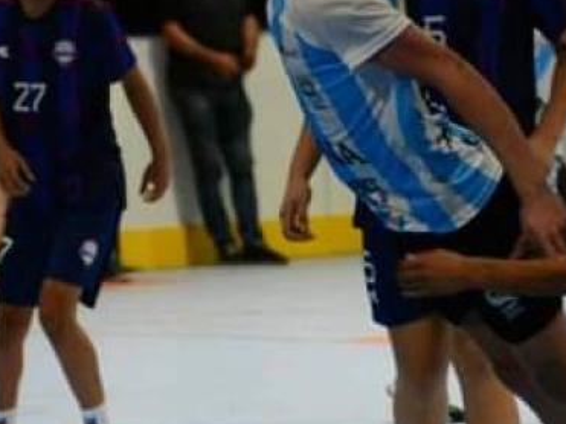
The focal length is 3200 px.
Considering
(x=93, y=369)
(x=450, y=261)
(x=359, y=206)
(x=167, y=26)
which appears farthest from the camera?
(x=167, y=26)

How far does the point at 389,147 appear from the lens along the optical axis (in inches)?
290

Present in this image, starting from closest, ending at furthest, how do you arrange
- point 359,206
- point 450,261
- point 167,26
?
point 450,261
point 359,206
point 167,26

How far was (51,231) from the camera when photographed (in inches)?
418

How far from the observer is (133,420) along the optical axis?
40.2 ft

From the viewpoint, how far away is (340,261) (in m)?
21.9

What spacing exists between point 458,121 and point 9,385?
3.43 m

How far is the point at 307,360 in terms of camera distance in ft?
47.0

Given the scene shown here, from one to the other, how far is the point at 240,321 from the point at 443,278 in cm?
1037

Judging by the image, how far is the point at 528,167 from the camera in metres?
6.85

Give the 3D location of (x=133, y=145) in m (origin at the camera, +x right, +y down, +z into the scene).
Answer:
(-1.00, -0.45, 21.56)

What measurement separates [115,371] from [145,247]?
24.3 feet

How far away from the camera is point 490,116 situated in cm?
691

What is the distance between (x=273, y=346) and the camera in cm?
1514

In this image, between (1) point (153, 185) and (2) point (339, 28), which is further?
(1) point (153, 185)

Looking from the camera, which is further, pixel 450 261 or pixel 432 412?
pixel 432 412

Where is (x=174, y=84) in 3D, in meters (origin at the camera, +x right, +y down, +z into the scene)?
(-0.73, -0.86, 21.68)

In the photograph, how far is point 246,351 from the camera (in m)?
15.0

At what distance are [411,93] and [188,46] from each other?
14078mm

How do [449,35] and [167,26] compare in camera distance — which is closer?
[449,35]

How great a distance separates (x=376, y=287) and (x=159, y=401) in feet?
16.6

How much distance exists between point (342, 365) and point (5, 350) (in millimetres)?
3585

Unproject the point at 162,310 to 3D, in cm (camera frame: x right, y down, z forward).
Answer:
(-67, 55, 1789)
